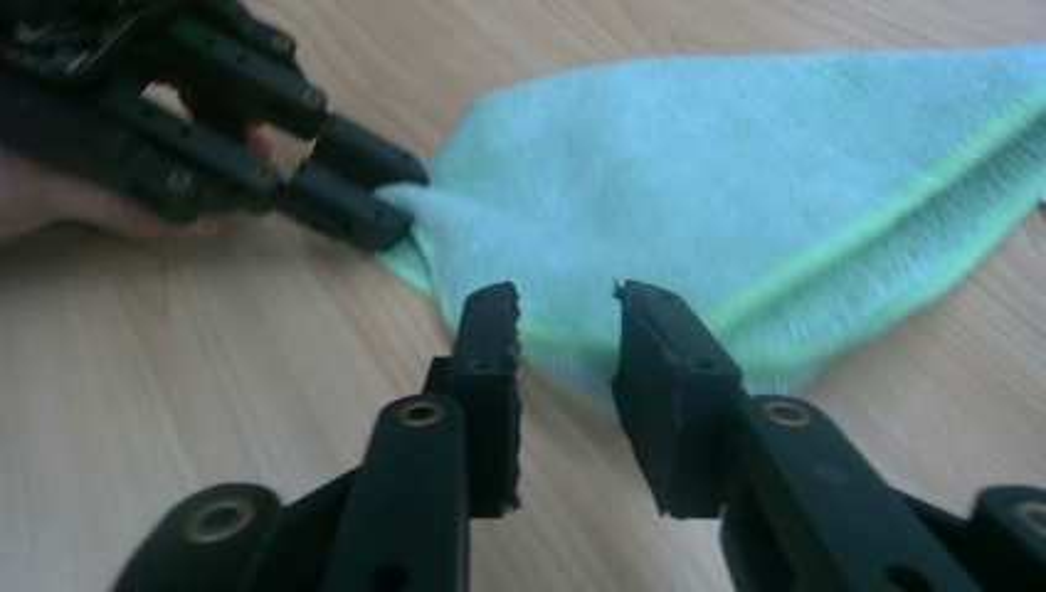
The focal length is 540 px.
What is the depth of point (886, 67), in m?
0.184
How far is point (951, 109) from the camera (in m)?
0.174
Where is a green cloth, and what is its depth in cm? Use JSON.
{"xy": [793, 186], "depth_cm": 17.4}
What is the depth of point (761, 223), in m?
0.169
